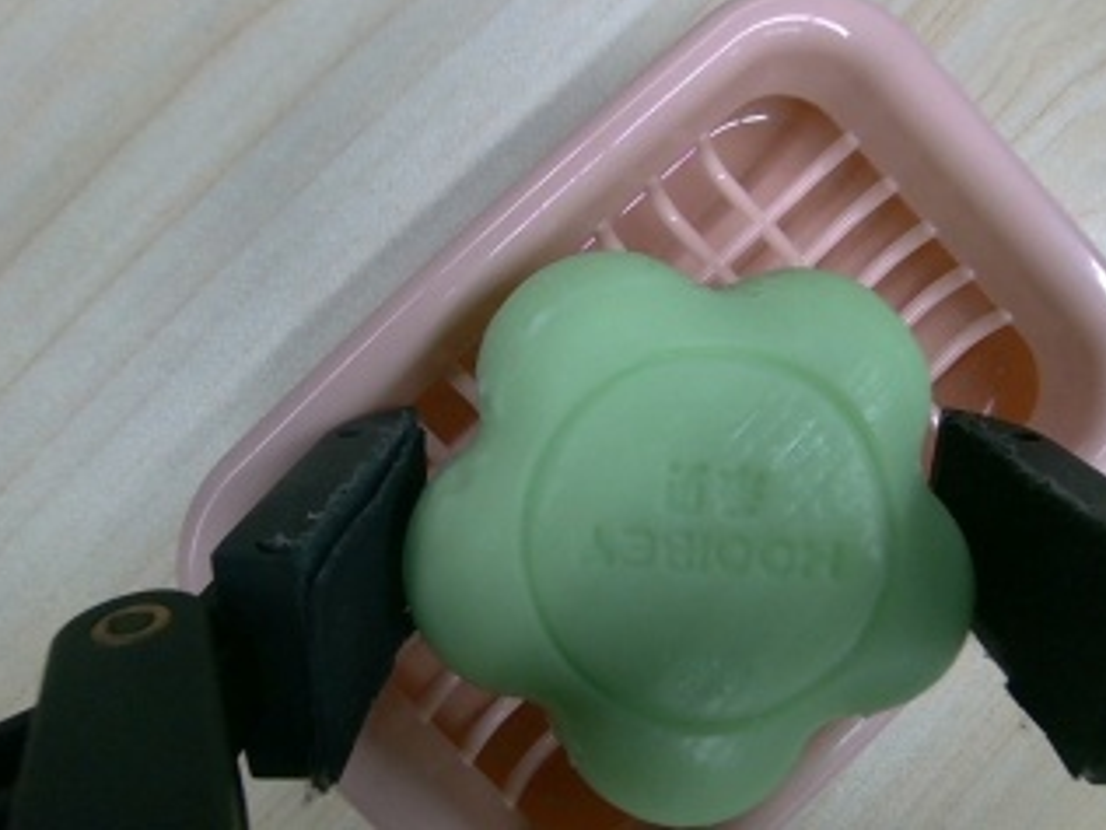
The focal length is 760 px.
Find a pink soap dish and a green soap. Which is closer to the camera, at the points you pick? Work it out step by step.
Pink soap dish: pixel (792, 148), depth: about 12.3 cm
Green soap: pixel (687, 562), depth: about 6.6 cm
Comparison: 6.6 < 12.3
Answer: green soap
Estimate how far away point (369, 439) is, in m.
0.087
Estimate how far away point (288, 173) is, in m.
0.125
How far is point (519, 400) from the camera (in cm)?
6.8
